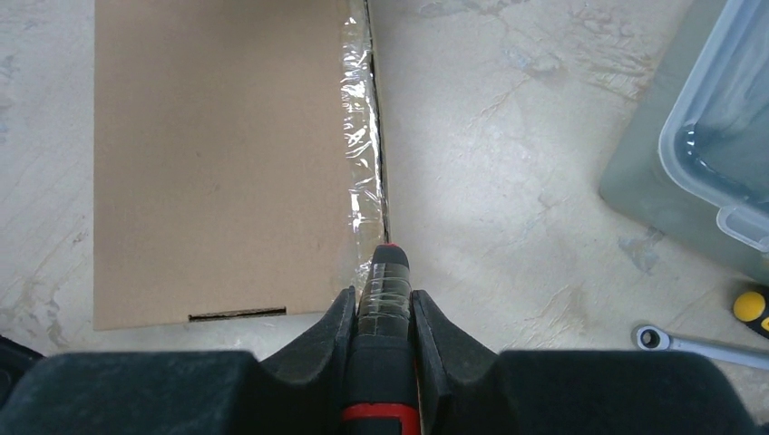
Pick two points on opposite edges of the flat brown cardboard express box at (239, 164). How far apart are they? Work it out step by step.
True size: about 18.8 cm
Edges: (93, 164), (383, 164)
Apparent size = 383 - 93 = 290 px
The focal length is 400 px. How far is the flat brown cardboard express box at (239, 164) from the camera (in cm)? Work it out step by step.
Depth = focal length * true size / apparent size = 400 * 18.8 / 290 = 25.9 cm
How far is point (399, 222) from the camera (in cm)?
29.9
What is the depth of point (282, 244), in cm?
23.9
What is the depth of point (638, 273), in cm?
28.5
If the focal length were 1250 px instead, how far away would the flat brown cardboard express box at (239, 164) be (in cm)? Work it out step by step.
Depth = focal length * true size / apparent size = 1250 * 18.8 / 290 = 81.0 cm
